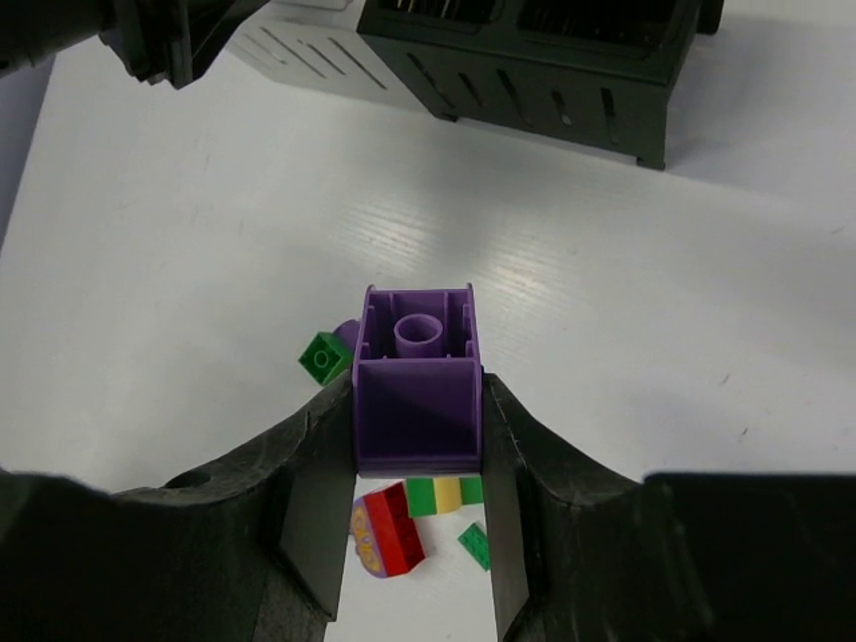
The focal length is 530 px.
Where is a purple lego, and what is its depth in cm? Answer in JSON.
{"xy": [416, 363], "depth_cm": 13.0}
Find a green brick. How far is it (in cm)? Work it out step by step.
Position in the image: (324, 356)
Opposite edges: (309, 374), (341, 342)
Size in pixels = sqrt((341 - 309)**2 + (374 - 342)**2) = 45 px
Real size ~ 3.7 cm
Depth = focal length * real size / size in pixels = 530 * 3.7 / 45 = 43.6 cm
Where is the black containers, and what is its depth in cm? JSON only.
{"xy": [535, 66], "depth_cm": 28.0}
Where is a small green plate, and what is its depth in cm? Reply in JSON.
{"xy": [474, 545], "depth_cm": 39.9}
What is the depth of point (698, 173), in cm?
36.1
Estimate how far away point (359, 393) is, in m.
0.129
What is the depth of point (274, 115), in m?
0.507
